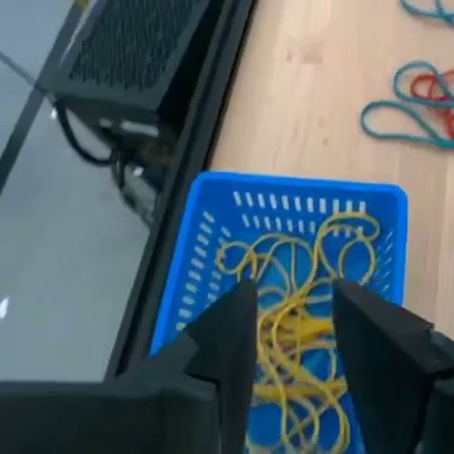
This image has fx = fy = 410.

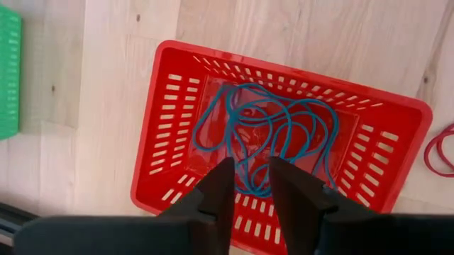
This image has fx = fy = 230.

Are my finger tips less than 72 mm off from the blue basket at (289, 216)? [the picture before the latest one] nope
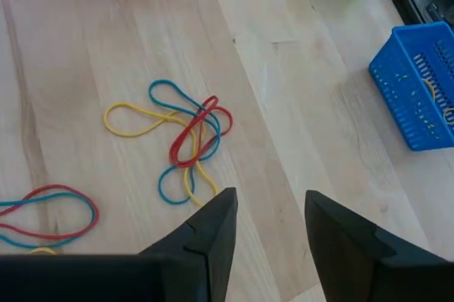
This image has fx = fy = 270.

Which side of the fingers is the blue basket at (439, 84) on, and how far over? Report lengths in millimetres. 250 mm to the right to line up with the blue basket at (439, 84).
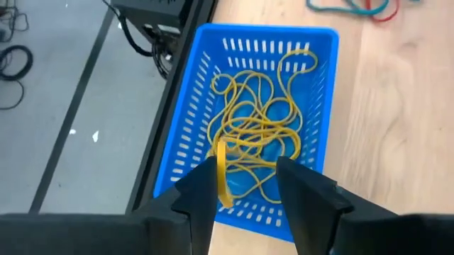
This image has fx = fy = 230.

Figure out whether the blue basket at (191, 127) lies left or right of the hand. Easy: left.
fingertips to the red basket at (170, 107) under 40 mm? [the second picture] nope
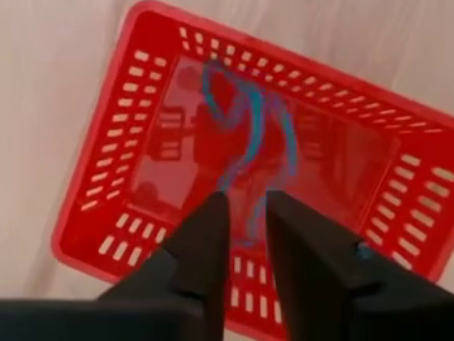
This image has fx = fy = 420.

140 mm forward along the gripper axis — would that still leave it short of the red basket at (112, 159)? nope
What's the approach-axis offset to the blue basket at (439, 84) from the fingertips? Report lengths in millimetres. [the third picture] 283 mm from the fingertips.
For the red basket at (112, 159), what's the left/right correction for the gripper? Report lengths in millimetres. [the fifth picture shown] About 54 mm to the left.
